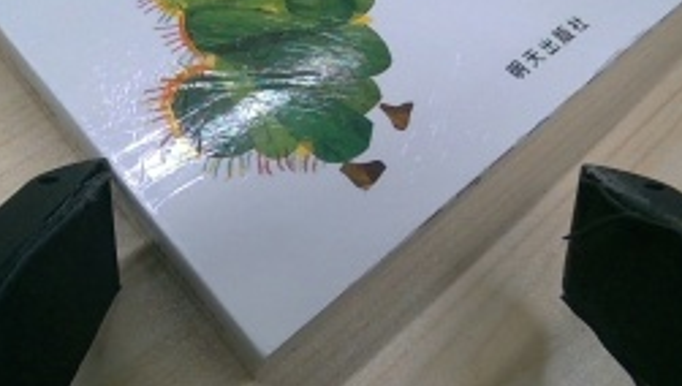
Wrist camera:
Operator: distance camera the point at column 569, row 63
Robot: 12.2 cm
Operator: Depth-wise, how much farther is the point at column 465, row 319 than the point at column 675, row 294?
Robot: 3.6 cm
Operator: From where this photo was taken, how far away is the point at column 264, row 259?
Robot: 9.3 cm
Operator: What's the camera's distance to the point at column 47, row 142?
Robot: 11.1 cm
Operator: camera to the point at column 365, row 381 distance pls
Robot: 10.1 cm
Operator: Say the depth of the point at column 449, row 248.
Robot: 11.5 cm
